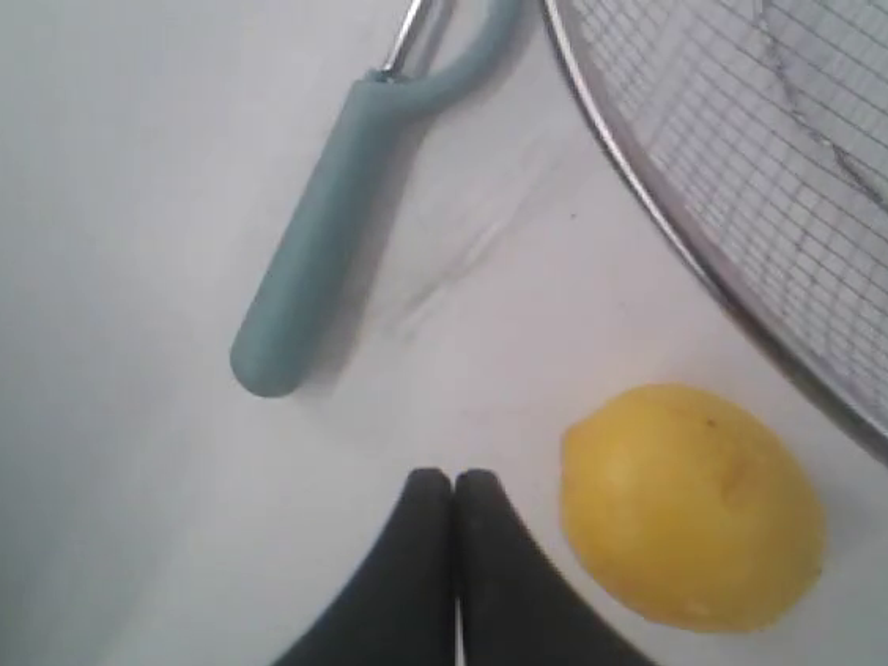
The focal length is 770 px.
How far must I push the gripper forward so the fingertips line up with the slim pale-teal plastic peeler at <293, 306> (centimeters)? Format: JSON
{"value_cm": 11.3}

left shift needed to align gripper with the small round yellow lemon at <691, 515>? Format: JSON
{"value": false}

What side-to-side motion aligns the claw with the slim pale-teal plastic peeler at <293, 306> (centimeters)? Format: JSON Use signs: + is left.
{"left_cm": 4.3}

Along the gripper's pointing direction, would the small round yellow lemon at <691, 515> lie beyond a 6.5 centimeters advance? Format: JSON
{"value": false}

